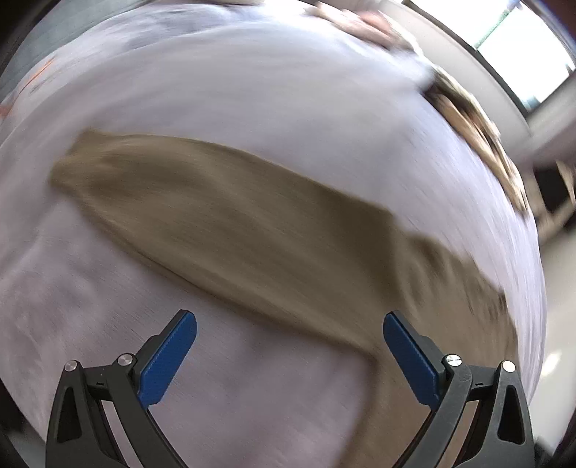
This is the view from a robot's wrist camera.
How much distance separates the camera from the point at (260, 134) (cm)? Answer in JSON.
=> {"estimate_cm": 21.8}
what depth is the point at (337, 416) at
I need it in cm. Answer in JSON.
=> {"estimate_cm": 15.3}
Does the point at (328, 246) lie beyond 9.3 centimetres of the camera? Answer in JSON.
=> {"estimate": true}
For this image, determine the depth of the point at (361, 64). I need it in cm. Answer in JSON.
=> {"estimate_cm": 35.8}
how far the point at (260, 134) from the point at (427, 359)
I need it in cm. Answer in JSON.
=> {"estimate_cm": 23.0}
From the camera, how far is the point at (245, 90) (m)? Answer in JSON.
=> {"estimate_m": 0.239}
